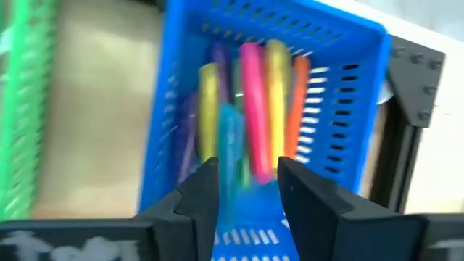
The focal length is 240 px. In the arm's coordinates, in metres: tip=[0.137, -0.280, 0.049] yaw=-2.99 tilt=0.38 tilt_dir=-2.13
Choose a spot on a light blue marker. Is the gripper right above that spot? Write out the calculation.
Light blue marker: at (231, 145)
Going straight down, the gripper lands at: (239, 159)
Offset right in the image ≈ -0.005 m
Offset up in the image ≈ 0.008 m
Image right, in the arm's axes = (cos(yaw), sin(yaw)) = (cos(-2.99), sin(-2.99)) = (-0.989, -0.151)
Image up, in the arm's axes = (-sin(yaw), cos(yaw)) = (0.151, -0.989)
Move = offset right × image right + offset up × image up = -0.005 × (-0.989, -0.151) + 0.008 × (0.151, -0.989) = (0.006, -0.007) m
Target = tip + move = (0.137, -0.280) + (0.006, -0.007) = (0.143, -0.287) m
Distance to move = √(0.006² + (-0.007)²) = 0.009 m
Lined up (within 0.02 m)? 0.009 < 0.02, so yes
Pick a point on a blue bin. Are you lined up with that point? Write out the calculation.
Blue bin: at (270, 101)
Going straight down, the gripper lands at: (239, 159)
Offset right in the image ≈ 0.023 m
Offset up in the image ≈ 0.032 m
Image right, in the arm's axes = (cos(yaw), sin(yaw)) = (cos(-2.99), sin(-2.99)) = (-0.989, -0.151)
Image up, in the arm's axes = (-sin(yaw), cos(yaw)) = (0.151, -0.989)
Move = offset right × image right + offset up × image up = 0.023 × (-0.989, -0.151) + 0.032 × (0.151, -0.989) = (-0.018, -0.035) m
Target = tip + move = (0.137, -0.280) + (-0.018, -0.035) = (0.119, -0.315) m
Distance to move = √((-0.018)² + (-0.035)²) = 0.039 m
Lined up (within 0.02 m)? 0.039 ≥ 0.02, so no
